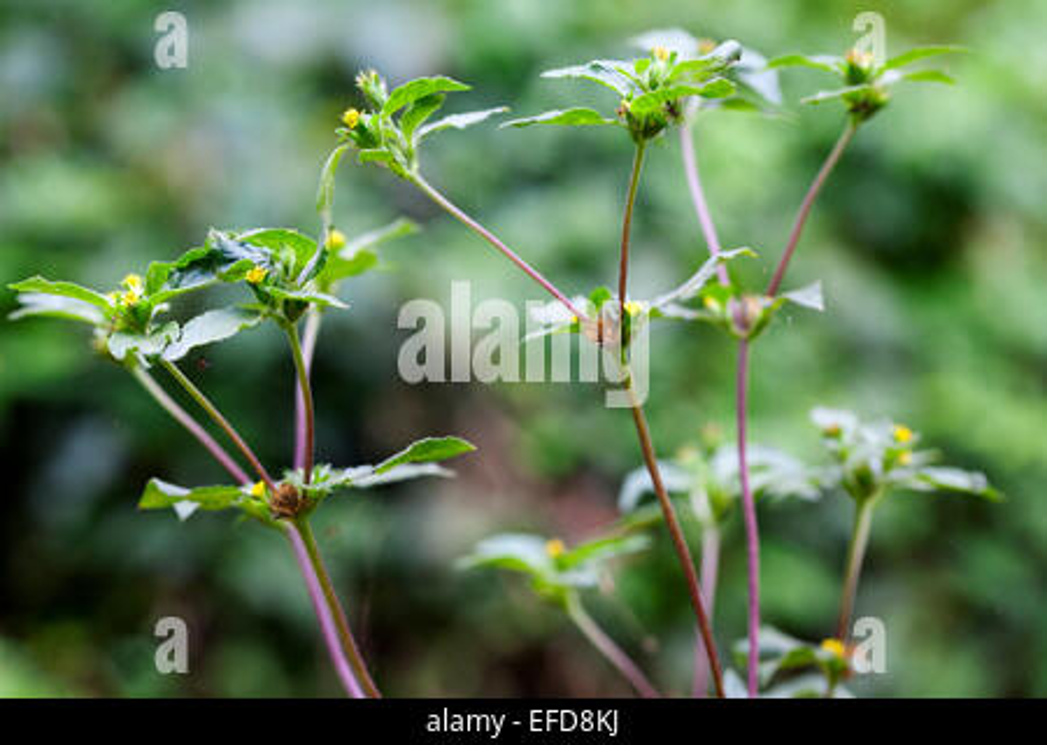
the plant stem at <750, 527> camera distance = 33.2 cm
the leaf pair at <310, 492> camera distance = 29.8 cm
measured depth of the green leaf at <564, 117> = 29.7 cm
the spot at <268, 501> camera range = 29.9 cm
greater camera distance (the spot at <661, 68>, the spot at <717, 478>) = The spot at <717, 478>
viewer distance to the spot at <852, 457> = 34.6 cm
